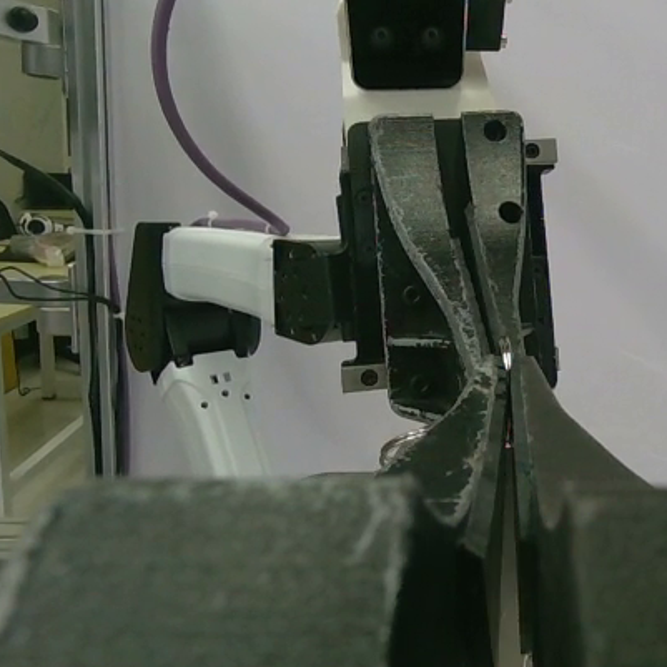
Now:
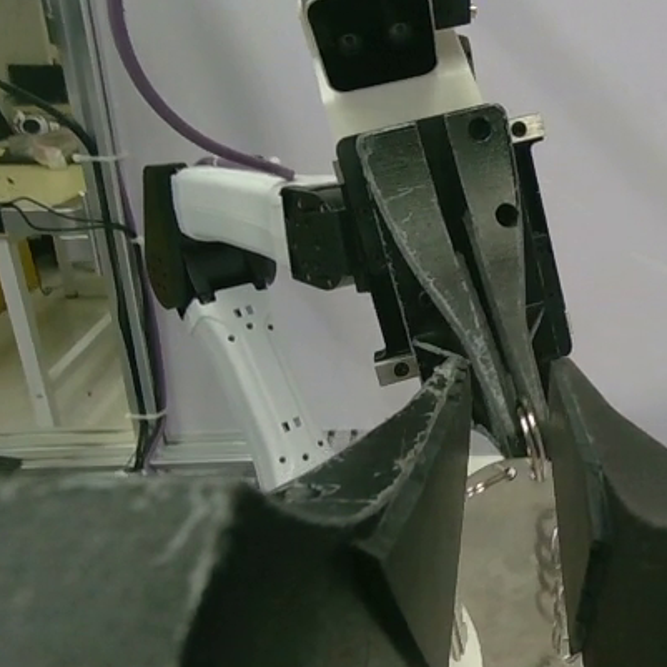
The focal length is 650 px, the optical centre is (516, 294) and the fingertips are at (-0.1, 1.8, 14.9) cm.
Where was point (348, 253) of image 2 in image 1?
[336, 298]
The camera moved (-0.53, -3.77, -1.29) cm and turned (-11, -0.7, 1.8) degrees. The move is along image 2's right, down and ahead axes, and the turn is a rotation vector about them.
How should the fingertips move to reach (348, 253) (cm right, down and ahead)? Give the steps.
Match in image 1: (336, 298)
Lens distortion: small
With the camera's turn undone = (336, 298) rotated by (11, 0.7, -1.8) degrees = (340, 178)
Disparity in y = 178 − 253 = -75 px
Pixels from centre = 178 − 294 = -116 px
Depth = (focal length × move down − pixels from centre × move ahead) ÷ disparity = (650 × (-3.77) − (-116) × (-1.29)) ÷ (-75) = (-2450.5 − 149.64) ÷ (-75) = -2600.14 ÷ (-75) = 34.7 cm
Right of the camera = (x − centre x) × depth ÷ focal length = (348 − 516) × 34.7 ÷ 650 = -9.0 cm
Down from the camera = (y − centre y) × depth ÷ focal length = (253 − 294) × 34.7 ÷ 650 = -2.2 cm
Offset = (right, down, depth) − fingertips = (-9.0, -2.2, 34.7) − (-0.1, 1.8, 14.9) = (-8.9, -4.0, 19.8) cm
If I closed now, would that point be between the fingertips? no
